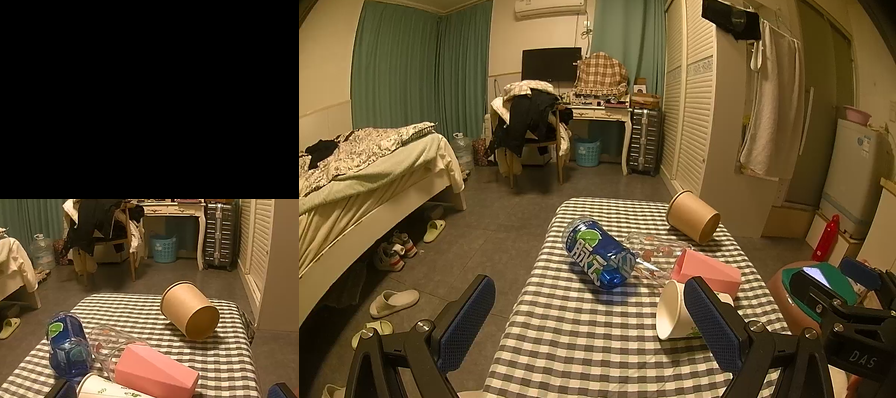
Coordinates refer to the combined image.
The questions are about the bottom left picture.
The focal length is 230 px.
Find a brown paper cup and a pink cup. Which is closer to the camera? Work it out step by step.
Brown paper cup: at (193, 312), depth ~ 38.4 cm
Pink cup: at (156, 377), depth ~ 26.7 cm
Compare the depths: 26.7 < 38.4
Closer to the camera: pink cup
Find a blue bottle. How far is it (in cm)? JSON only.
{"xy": [66, 345], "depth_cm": 30.3}
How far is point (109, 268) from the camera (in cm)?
243.1
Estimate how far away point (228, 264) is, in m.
2.356
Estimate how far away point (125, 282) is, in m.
2.087
